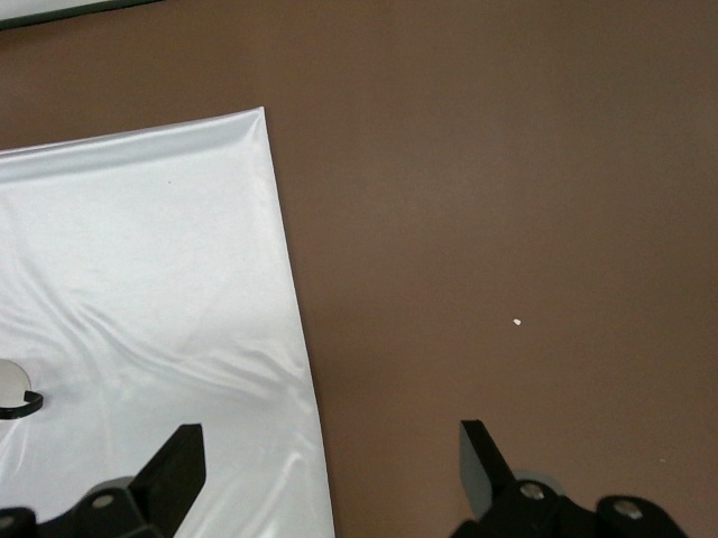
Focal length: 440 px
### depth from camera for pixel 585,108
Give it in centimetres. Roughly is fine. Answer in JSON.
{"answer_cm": 59}

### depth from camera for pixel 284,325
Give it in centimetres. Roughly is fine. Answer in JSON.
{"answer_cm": 61}

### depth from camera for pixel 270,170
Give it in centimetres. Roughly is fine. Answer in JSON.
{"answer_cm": 60}

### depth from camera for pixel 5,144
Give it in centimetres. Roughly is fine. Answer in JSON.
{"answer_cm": 60}

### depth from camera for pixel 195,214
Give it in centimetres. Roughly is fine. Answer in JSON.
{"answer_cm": 61}

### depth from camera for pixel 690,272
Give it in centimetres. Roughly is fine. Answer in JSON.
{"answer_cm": 61}

